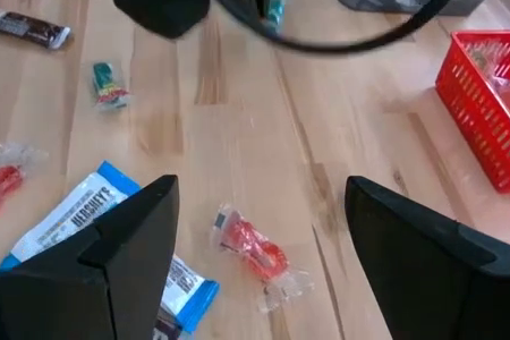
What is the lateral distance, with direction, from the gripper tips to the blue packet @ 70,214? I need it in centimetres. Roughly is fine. Something like 12cm left.
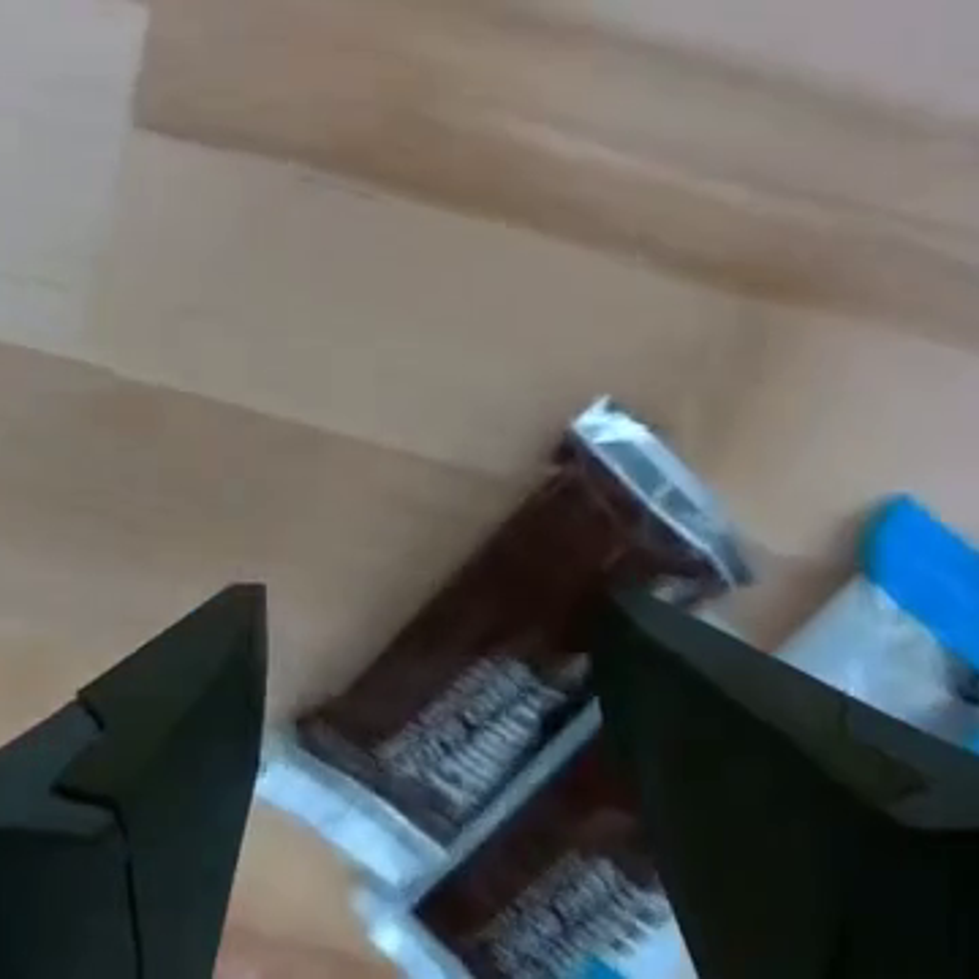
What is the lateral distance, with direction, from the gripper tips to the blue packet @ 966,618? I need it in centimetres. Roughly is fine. Something like 7cm right.
